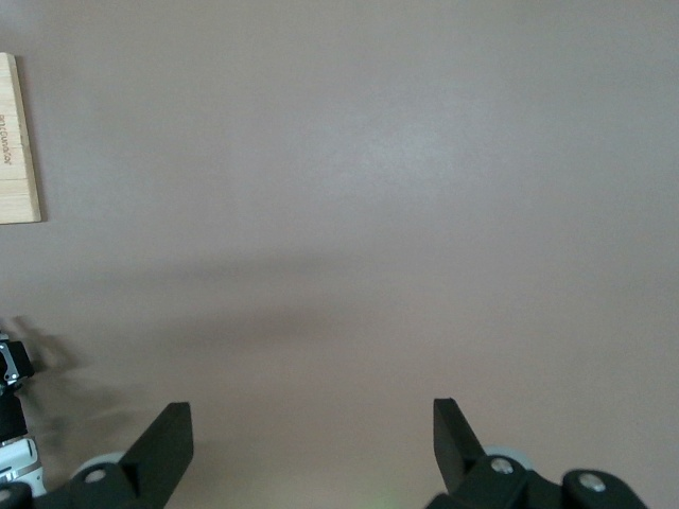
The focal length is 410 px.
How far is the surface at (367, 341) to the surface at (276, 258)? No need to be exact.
About 20 cm.
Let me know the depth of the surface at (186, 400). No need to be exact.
Looks like 66 cm.
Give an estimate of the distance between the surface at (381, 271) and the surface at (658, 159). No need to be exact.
approx 46 cm
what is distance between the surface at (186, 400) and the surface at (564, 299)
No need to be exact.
The distance is about 63 cm.
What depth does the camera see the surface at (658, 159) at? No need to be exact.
About 62 cm.
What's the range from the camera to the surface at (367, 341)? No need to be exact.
Around 65 cm.
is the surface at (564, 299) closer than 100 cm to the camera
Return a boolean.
true
